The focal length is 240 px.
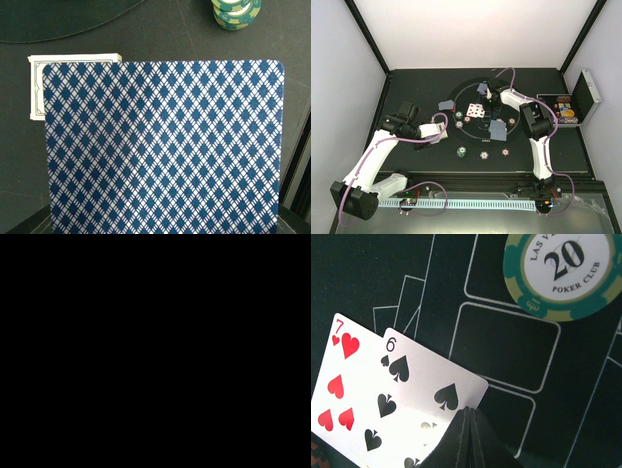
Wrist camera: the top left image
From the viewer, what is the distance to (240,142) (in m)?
0.062

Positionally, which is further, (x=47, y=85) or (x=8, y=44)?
(x=8, y=44)

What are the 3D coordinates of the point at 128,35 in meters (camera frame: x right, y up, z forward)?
(-0.027, 0.082, 0.246)

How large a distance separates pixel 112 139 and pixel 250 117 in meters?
0.036

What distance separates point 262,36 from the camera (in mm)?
229

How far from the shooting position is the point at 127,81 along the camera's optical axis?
6.3 centimetres

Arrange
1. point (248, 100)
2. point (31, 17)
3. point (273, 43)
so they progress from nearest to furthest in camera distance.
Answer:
1. point (248, 100)
2. point (273, 43)
3. point (31, 17)

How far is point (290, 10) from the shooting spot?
8.81 inches

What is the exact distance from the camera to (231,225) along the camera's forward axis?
0.212 feet

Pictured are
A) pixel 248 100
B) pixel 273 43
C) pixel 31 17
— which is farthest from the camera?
pixel 31 17

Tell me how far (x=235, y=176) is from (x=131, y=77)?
0.037 m

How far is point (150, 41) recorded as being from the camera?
24.3cm

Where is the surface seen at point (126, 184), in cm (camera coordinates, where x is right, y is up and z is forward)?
(-0.8, -1.8, 6.4)

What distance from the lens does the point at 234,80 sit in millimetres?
61

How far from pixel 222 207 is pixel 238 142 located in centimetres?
1.8

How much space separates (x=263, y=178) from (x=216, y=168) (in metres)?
0.013

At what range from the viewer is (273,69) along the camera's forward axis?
0.059 metres

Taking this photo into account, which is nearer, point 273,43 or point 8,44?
point 273,43

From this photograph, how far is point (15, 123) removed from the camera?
0.269 m

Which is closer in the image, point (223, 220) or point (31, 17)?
point (223, 220)

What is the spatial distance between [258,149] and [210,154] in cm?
1.2

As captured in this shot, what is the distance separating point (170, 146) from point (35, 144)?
246mm

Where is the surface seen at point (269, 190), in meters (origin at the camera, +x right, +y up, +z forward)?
(0.030, -0.019, 0.063)
